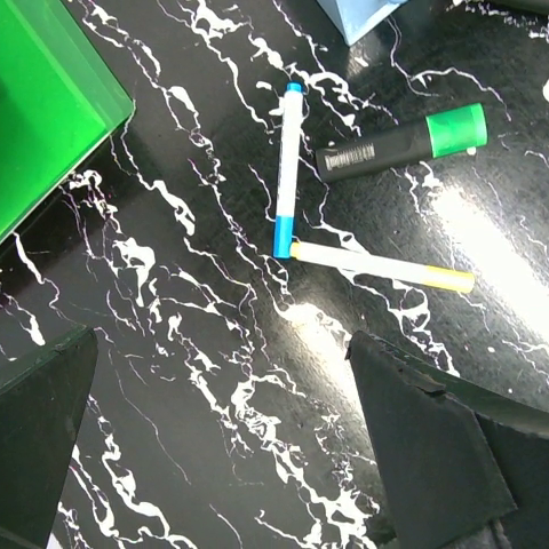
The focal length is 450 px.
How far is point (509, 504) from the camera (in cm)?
6.7
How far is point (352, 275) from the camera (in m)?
0.319
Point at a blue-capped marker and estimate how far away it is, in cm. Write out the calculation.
Location: (294, 94)
Opposite edges: (283, 258), (294, 82)
Size in the image = √((294 − 283)² + (258 − 82)²) = 176 px
True size ≈ 12.4 cm
Depth = focal length × true size / size in the image = 450 × 12.4 / 176 = 31.7 cm
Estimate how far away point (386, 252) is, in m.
0.311
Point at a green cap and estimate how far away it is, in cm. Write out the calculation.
Location: (458, 130)
Opposite edges: (452, 110), (462, 150)
Size in the image = √((462 − 452)² + (150 − 110)²) = 41 px
True size ≈ 2.6 cm
Depth = focal length × true size / size in the image = 450 × 2.6 / 41 = 28.5 cm
